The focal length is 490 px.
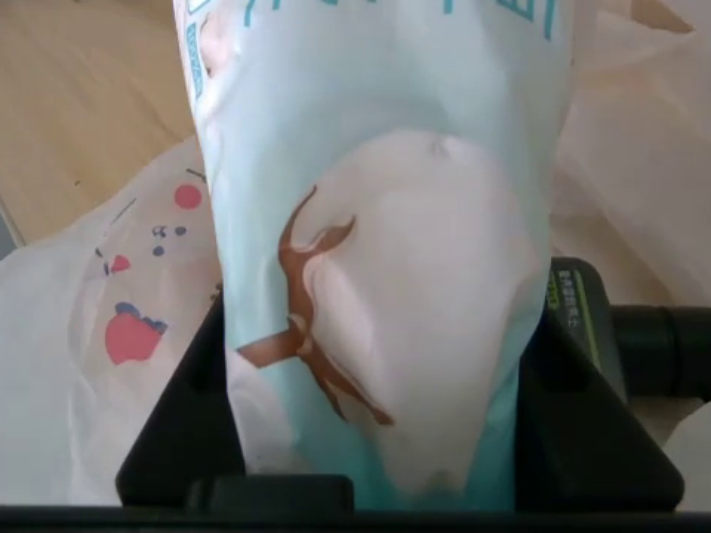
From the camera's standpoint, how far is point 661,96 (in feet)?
0.685

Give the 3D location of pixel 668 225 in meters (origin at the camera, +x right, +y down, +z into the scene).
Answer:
(0.125, -0.016, 0.198)

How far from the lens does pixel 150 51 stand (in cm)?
45.9

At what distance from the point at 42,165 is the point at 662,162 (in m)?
0.417

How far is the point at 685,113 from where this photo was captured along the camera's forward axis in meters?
0.199

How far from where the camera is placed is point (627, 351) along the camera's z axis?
0.550ft

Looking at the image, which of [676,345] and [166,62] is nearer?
[676,345]

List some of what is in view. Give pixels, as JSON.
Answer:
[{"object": "tissue pack", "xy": [384, 267]}, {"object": "bag", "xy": [27, 387]}]

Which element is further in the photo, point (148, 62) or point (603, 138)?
point (148, 62)

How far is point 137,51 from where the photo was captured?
1.524 feet

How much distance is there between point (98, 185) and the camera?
1.134 ft

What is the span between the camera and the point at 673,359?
166 mm

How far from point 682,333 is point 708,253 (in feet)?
0.124

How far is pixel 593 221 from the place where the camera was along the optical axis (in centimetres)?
22.4

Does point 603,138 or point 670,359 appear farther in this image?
point 603,138

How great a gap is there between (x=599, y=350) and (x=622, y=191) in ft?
0.297

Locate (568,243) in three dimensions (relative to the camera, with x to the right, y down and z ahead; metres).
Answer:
(0.097, -0.010, 0.225)

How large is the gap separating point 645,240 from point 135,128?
0.360 metres
